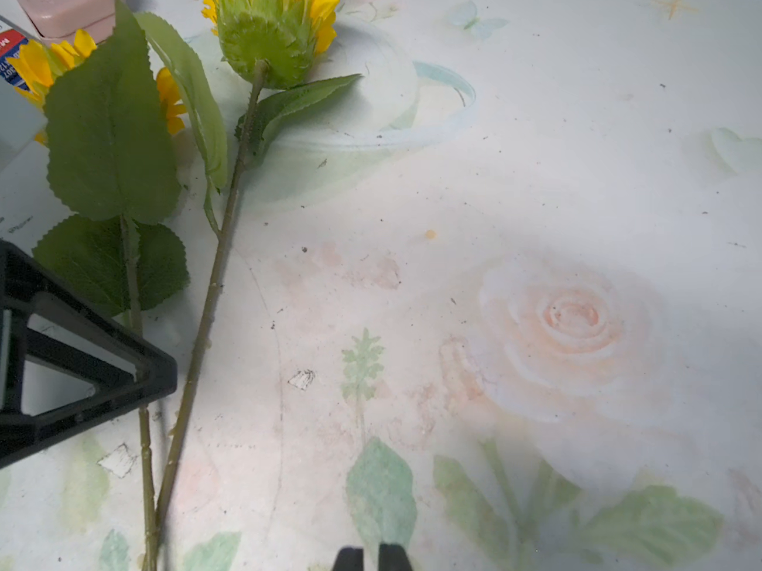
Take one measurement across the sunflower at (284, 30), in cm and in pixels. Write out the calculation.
True span ~ 7.8 cm
Endpoints: (214, 30), (334, 30)
Span in the image = 334 - 214 = 120 px
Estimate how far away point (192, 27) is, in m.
0.316
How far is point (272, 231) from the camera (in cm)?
23.4
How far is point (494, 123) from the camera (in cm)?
25.9
